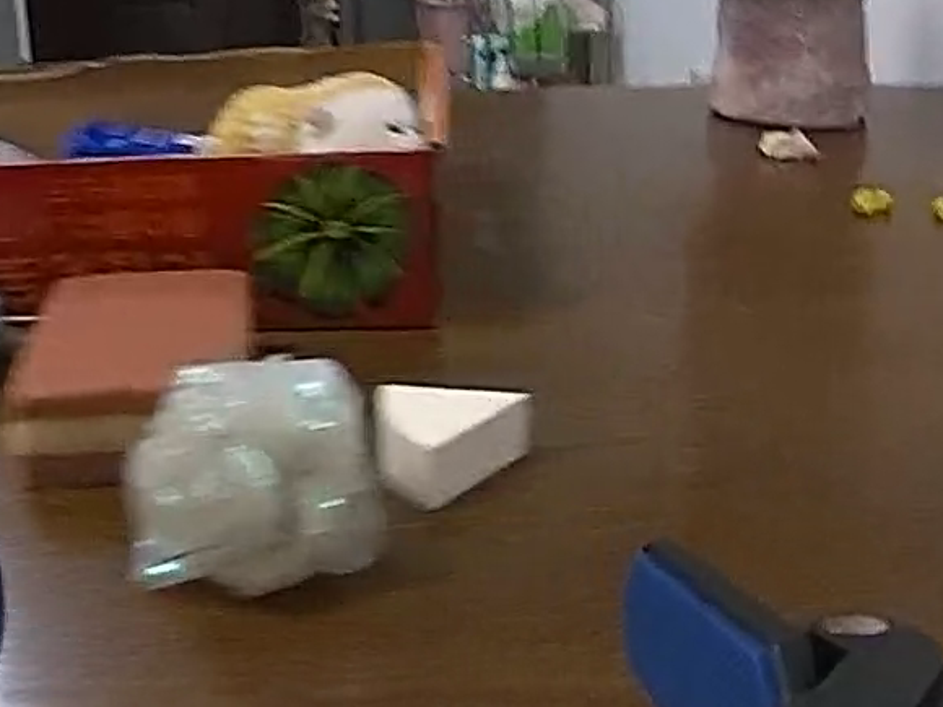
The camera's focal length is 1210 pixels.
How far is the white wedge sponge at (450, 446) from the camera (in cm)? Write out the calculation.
True size ≈ 3.6 cm
Edges: (448, 507), (453, 386)
Size in pixels = sqrt((453 - 448)^2 + (507 - 386)^2) = 121 px
Distance = focal length * true size / size in pixels = 1210 * 3.6 / 121 = 36.0 cm
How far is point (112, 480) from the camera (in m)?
0.354
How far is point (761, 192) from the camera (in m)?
0.590
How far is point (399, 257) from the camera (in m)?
0.442
